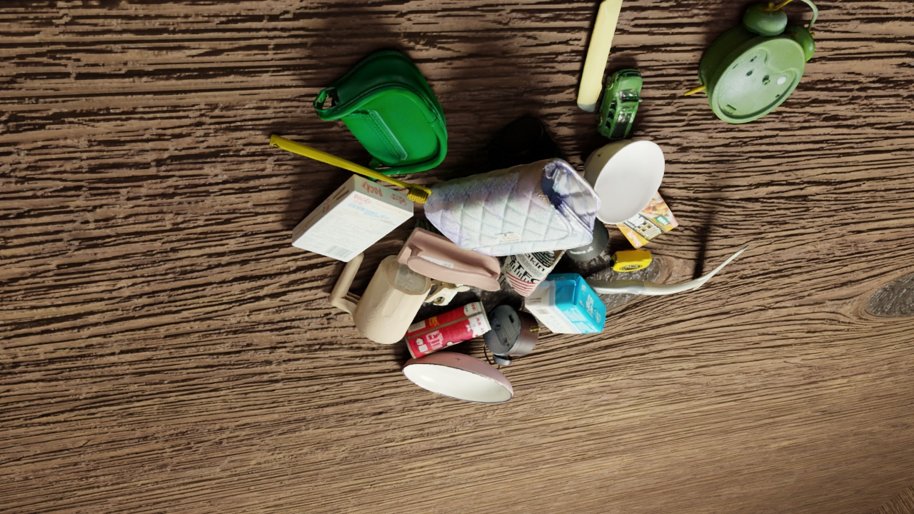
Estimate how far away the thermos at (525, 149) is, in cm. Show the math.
Edges: (509, 122), (597, 254)
Actual span parallel to the image plane ≈ 21.3 cm
Apparent span = √((597 − 509)² + (254 − 122)²) = 159 px
Focal length ≈ 660 px
Depth = focal length × actual span / apparent span = 660 × 21.3 / 159 = 88.4 cm
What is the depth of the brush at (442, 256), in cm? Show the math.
Edges: (402, 246), (500, 287)
Actual span parallel to the image plane ≈ 14.6 cm
Apparent span = √((500 − 402)² + (287 − 246)²) = 106 px
Depth = focal length × actual span / apparent span = 660 × 14.6 / 106 = 90.9 cm
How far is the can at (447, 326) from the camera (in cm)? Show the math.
Edges: (406, 344), (486, 315)
Actual span parallel to the image plane ≈ 13.6 cm
Apparent span = √((486 − 406)² + (344 − 315)²) = 85 px
Depth = focal length × actual span / apparent span = 660 × 13.6 / 85 = 105.6 cm
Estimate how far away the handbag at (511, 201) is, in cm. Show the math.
Edges: (438, 230), (597, 195)
Actual span parallel to the image plane ≈ 20.0 cm
Apparent span = √((597 − 438)² + (230 − 195)²) = 163 px
Depth = focal length × actual span / apparent span = 660 × 20.0 / 163 = 81.0 cm
